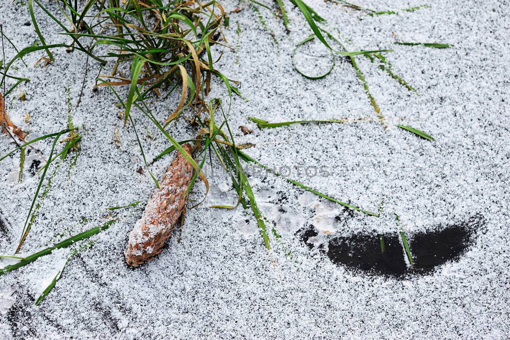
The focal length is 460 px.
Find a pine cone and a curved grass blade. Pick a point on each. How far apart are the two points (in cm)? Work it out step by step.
Pine cone: pixel (160, 212), depth ≈ 40.9 cm
Curved grass blade: pixel (37, 191), depth ≈ 41.5 cm
Offset in the image plane ≈ 11.6 cm
Depth offset = 41.5 - 40.9 = 0.6 cm
Total distance = √(offset in the image plane² + depth offset²) = √(11.6² + 0.6²) = 11.6 cm
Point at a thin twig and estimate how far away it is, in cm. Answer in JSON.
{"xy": [83, 80], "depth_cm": 45.8}
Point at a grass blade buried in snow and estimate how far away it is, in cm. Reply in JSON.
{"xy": [305, 187], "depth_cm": 43.6}
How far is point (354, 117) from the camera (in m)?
0.45
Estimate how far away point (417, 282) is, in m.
0.42
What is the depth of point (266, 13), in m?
0.48
